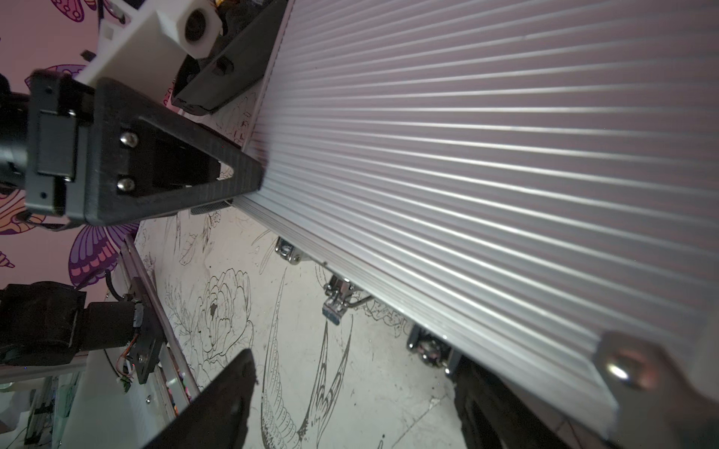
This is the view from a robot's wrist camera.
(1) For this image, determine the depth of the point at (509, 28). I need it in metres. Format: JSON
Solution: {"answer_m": 0.077}
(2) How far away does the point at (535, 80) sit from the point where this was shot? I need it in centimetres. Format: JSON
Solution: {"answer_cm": 7.0}
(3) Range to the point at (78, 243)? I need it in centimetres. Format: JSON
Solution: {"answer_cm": 56.3}
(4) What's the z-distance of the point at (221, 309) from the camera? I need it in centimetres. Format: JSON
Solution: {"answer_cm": 27.0}
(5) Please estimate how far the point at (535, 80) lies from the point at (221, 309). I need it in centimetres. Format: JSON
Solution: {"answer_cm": 30.4}
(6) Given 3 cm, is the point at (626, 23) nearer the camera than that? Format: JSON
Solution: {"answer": false}
